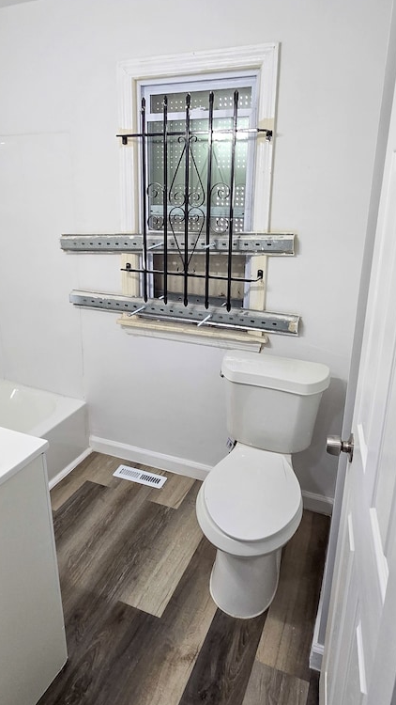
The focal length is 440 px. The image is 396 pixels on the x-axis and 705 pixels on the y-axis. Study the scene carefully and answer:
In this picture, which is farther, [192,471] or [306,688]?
[192,471]

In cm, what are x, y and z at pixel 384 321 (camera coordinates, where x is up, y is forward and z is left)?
(6, 82, -34)

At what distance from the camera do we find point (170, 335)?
2.23m

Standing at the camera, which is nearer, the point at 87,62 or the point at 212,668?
the point at 212,668

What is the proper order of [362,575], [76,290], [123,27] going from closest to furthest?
1. [362,575]
2. [123,27]
3. [76,290]

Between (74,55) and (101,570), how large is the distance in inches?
91.0

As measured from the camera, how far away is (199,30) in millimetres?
1745

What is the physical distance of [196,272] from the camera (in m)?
2.13

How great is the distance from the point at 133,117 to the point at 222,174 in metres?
0.50

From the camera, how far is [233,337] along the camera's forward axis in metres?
2.09

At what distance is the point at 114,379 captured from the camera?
8.06 feet

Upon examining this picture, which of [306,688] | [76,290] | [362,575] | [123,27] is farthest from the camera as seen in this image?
[76,290]

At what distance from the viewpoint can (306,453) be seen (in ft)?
7.03

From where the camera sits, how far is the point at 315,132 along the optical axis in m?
1.72

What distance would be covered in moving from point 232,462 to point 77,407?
1.12 m

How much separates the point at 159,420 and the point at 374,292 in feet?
5.34

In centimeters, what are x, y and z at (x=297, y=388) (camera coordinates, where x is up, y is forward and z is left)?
(-14, 175, -39)

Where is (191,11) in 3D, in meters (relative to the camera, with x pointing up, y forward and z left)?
(1.43, 1.73, 0.03)

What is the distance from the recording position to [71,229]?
2.26m

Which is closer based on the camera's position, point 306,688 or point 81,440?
point 306,688

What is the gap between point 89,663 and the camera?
152 centimetres

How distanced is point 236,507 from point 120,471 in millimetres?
1070

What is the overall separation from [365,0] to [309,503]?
213 centimetres
